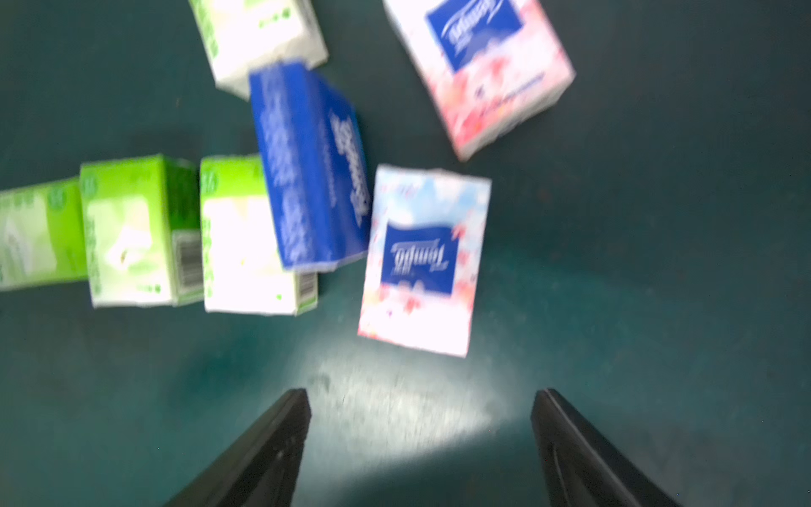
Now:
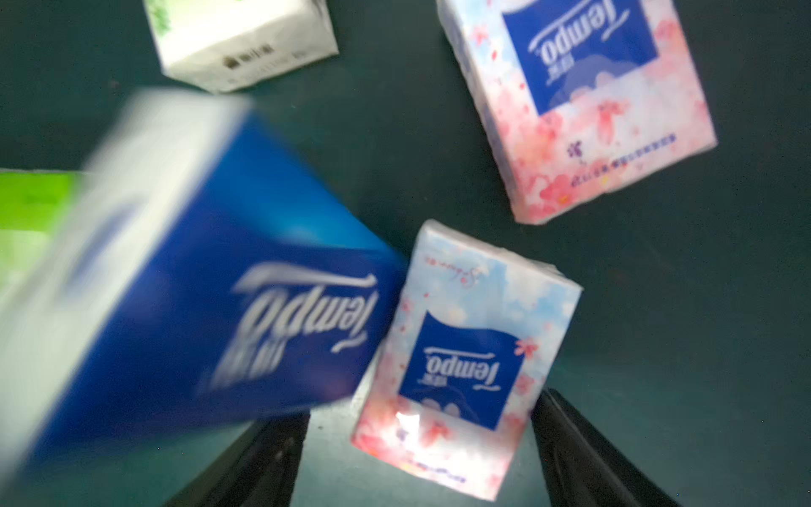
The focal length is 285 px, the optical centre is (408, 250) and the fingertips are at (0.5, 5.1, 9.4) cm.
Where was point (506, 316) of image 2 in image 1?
[440, 211]
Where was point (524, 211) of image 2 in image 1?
[455, 142]
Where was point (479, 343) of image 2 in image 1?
[427, 234]
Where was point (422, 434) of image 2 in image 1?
[402, 310]
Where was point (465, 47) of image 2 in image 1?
[405, 41]
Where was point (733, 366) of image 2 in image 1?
[640, 251]
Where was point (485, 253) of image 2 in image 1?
[419, 172]
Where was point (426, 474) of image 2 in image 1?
[411, 342]
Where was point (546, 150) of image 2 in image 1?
[461, 96]
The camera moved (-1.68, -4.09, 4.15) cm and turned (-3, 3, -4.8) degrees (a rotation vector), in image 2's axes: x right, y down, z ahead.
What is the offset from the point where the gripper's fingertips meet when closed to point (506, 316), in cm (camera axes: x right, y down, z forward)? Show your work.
Match in image 1: (440, 211)
Lens distortion: small
With the camera's turn undone = (440, 211) rotated by (3, -3, 4.8) degrees = (429, 198)
Shift in y = 198 - 316 = -118 px
Pixels from centre = 198 - 250 = -52 px
Depth = (focal length * move down - pixels from centre * move ahead) / shift = (285 * (-4.09) - (-52) * 4.15) / (-118) = (-1165.65 - (-215.8)) / (-118) = -949.85 / (-118) = 8.0 cm
Right of the camera = (x - centre x) * depth / focal length = (506 - 408) * 8.0 / 285 = 2.8 cm
Down from the camera = (y - centre y) * depth / focal length = (316 - 250) * 8.0 / 285 = 1.9 cm
From the fingertips = (right, down, depth) - fingertips = (2.8, 1.9, 8.0) - (0.5, 5.1, 9.4) = (2.3, -3.2, -1.4) cm
Would the fingertips close on that exact spot? no
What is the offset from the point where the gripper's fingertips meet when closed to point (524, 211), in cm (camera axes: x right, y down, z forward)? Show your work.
Match in image 1: (455, 142)
Lens distortion: small, but non-square pixels can throw off triangulation
Depth by eye ≈ 8.7 cm
Right of the camera = (x - centre x) * depth / focal length = (524 - 408) * 8.7 / 285 = 3.5 cm
Down from the camera = (y - centre y) * depth / focal length = (211 - 250) * 8.7 / 285 = -1.2 cm
From the fingertips = (right, down, depth) - fingertips = (3.5, -1.2, 8.7) - (0.5, 5.1, 9.4) = (3.0, -6.3, -0.7) cm
Would the fingertips close on that exact spot? no
